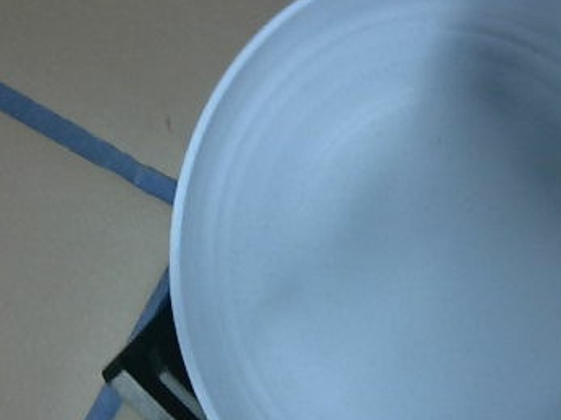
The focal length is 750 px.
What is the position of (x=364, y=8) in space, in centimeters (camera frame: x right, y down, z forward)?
(2.8, -6.8, 25.3)

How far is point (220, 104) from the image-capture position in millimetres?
249

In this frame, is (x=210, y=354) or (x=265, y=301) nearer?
(x=210, y=354)

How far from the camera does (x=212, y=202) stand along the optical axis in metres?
0.258

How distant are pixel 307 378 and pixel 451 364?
0.056 metres

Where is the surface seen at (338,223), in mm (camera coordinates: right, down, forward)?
(22, 5, 279)

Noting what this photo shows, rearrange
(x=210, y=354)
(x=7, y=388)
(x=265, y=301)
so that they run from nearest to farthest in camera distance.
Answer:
(x=210, y=354)
(x=265, y=301)
(x=7, y=388)

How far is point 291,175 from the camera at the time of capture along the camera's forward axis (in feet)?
0.896

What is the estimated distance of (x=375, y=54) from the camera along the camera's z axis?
265 millimetres

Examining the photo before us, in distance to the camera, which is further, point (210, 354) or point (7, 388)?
point (7, 388)

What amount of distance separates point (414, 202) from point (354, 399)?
3.04 inches

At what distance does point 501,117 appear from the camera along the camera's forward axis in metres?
0.273

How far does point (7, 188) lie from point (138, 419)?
104 millimetres

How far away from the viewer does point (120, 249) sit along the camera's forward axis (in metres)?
0.291

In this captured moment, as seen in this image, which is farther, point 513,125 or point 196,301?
point 513,125

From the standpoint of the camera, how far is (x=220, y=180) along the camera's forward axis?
10.21 inches

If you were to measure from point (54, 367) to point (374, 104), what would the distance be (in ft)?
0.530

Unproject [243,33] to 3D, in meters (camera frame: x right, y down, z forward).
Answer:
(-0.014, -0.066, 0.283)

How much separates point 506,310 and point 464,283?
1.9cm

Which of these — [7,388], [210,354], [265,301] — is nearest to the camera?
[210,354]

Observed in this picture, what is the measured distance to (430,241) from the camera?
0.280 metres

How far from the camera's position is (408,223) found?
27.9 cm

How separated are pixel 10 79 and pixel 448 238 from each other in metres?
0.176
